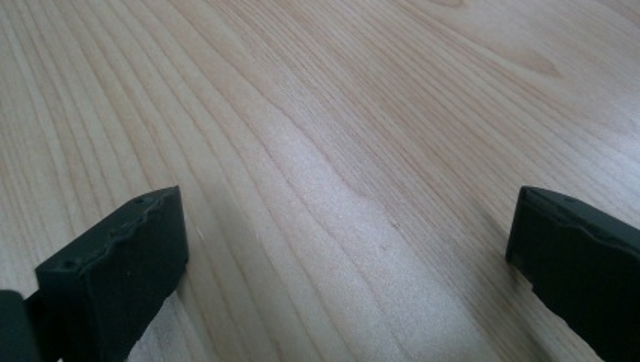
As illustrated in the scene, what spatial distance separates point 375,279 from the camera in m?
0.091

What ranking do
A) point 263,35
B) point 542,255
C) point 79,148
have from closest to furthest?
point 542,255 < point 79,148 < point 263,35

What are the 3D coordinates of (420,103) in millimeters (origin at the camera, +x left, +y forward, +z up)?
(-36, 118, 28)

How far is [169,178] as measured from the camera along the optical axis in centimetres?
10.5

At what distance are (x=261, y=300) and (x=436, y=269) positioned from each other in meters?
0.049

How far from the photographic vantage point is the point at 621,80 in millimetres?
122

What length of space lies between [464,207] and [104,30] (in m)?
0.154

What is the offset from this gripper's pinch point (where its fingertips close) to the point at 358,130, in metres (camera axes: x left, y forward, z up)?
(-0.005, 0.000, 0.024)

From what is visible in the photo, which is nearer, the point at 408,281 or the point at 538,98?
the point at 408,281

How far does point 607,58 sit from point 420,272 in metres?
0.117

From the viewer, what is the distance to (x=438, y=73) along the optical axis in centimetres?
12.4

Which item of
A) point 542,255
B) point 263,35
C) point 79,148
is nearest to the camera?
point 542,255

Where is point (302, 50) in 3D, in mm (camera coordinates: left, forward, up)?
(6, 129, 51)

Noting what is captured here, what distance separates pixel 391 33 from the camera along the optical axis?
0.133 m

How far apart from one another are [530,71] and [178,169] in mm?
133

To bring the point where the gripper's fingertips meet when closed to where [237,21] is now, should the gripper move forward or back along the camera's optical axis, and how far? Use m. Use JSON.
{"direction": "forward", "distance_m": 0.024}

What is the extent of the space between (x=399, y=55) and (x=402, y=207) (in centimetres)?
6.4

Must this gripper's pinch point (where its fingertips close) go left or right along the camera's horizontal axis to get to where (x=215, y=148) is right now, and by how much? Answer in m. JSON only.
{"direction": "left", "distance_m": 0.044}

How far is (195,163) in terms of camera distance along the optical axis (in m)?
0.107

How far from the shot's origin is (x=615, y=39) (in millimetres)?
132

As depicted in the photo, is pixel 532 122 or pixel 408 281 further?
pixel 532 122

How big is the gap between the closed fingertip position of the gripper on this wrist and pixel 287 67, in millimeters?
56

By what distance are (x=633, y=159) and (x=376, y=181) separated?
86 mm

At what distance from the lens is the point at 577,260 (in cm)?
6.4

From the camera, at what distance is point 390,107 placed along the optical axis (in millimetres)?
117

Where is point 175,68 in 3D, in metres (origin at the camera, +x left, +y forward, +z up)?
(0.055, 0.125, 0.043)
